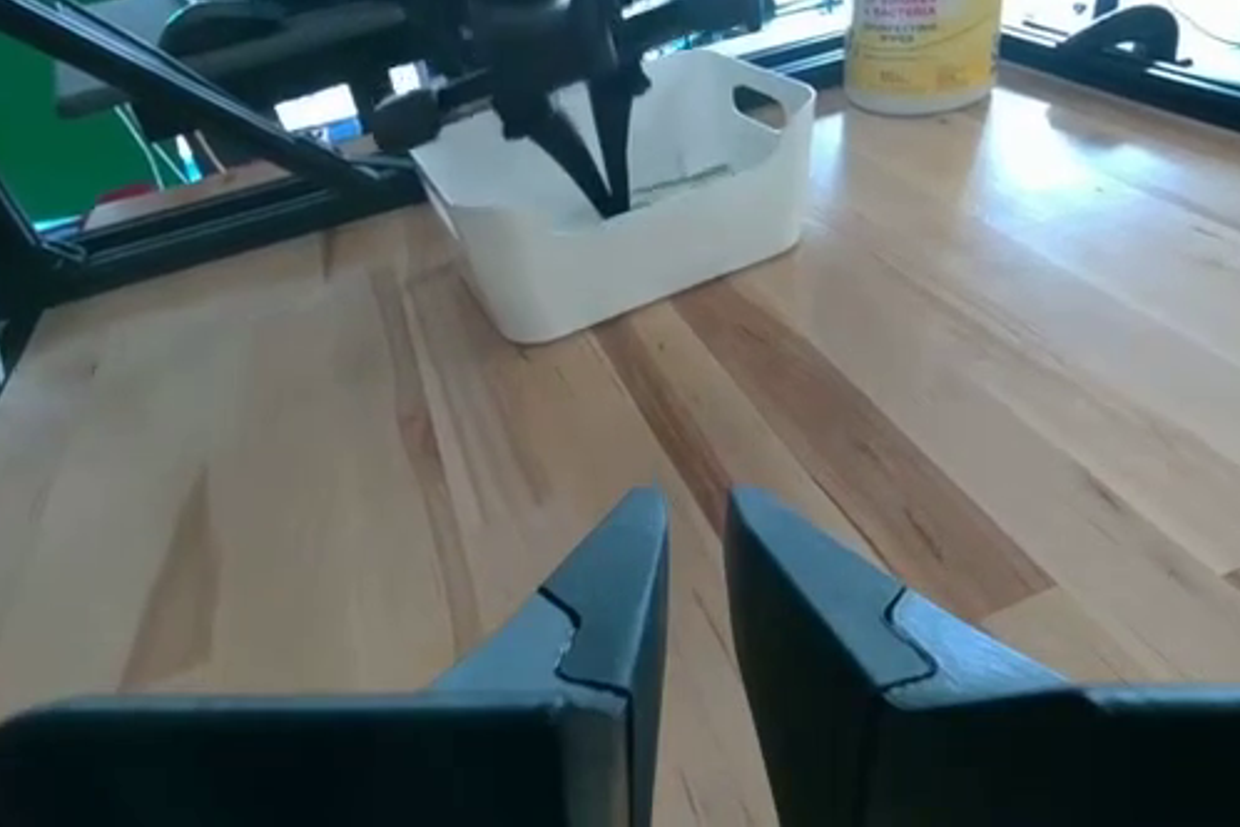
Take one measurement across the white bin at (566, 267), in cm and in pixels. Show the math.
True size ≈ 18.7 cm
Edges: (461, 247), (813, 113)
Size in pixels = √((813 - 461)² + (247 - 113)²) = 377 px
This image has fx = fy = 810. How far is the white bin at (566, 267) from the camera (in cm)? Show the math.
Depth = focal length × true size / size in pixels = 810 × 18.7 / 377 = 40.2 cm
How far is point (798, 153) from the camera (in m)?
0.413
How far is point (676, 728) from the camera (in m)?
0.237
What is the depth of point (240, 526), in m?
0.334
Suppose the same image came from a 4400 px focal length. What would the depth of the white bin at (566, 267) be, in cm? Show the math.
Depth = focal length × true size / size in pixels = 4400 × 18.7 / 377 = 218.2 cm
